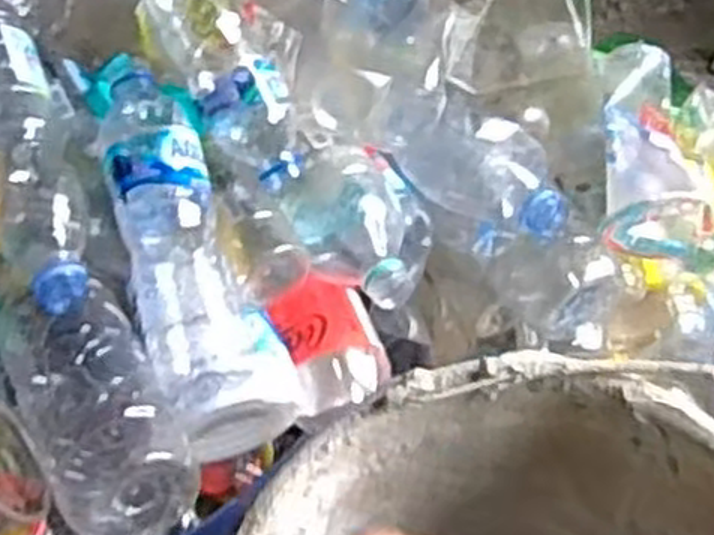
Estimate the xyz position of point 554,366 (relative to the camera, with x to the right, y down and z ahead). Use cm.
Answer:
(9.7, 4.9, 54.3)

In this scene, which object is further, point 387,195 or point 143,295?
point 387,195

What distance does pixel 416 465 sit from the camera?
587mm

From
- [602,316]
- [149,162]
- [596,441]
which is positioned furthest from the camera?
[602,316]

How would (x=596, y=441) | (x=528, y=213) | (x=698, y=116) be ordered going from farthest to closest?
1. (x=698, y=116)
2. (x=528, y=213)
3. (x=596, y=441)

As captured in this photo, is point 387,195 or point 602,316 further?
point 602,316

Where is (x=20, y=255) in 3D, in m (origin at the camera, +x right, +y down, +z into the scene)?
(-0.225, -0.008, 0.723)

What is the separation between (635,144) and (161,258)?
0.40m

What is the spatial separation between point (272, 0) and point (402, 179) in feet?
0.54

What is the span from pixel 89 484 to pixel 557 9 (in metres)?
0.50

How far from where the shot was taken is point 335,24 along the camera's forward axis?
82.3 centimetres

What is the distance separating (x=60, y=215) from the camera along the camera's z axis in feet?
2.23

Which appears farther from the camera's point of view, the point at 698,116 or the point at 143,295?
the point at 698,116

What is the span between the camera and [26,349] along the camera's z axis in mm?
720

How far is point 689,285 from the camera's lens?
3.119 feet

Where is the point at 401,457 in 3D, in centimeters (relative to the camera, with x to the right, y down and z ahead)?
(2.3, 10.0, 57.6)

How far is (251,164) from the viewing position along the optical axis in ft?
2.43

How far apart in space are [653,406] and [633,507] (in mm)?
96

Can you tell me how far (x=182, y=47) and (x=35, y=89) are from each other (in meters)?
0.10

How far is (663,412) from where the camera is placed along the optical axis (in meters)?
0.53

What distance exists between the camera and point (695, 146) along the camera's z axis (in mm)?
963

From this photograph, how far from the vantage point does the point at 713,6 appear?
5.210 ft

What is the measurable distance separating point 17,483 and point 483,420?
12.18 inches
